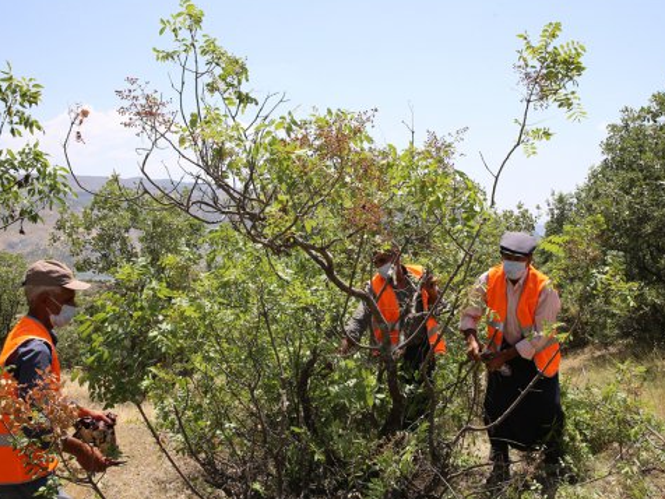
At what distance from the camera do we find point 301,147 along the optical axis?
2608 millimetres

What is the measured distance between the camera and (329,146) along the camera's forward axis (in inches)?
101

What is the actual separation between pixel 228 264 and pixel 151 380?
33.1 inches

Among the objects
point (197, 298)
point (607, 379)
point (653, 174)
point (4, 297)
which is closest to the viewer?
point (197, 298)

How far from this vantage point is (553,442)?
3912 millimetres

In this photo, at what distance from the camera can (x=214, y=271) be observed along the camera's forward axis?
11.4 ft

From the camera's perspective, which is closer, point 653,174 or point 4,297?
point 653,174

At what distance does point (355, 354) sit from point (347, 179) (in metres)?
0.89

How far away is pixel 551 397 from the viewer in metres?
3.90

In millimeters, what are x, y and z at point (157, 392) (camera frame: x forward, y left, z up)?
(3141, 941, -767)

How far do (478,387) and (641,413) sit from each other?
54.3 inches

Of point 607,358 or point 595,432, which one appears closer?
point 595,432

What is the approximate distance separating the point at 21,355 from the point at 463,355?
2697 mm

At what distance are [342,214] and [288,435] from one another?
4.02 ft

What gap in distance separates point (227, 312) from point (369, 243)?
0.83 metres

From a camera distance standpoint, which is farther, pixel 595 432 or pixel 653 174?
pixel 653 174

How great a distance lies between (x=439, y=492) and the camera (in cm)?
315

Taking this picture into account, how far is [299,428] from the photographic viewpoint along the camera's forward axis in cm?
296

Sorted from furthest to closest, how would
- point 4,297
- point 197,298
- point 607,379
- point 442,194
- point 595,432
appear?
point 4,297 > point 607,379 > point 595,432 > point 197,298 > point 442,194

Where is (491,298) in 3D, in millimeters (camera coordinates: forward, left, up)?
(3932, -1077, -332)

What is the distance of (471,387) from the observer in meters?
4.06

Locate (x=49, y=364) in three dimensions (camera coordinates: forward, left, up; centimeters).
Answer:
(273, 131, -53)

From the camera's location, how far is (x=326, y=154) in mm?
2592
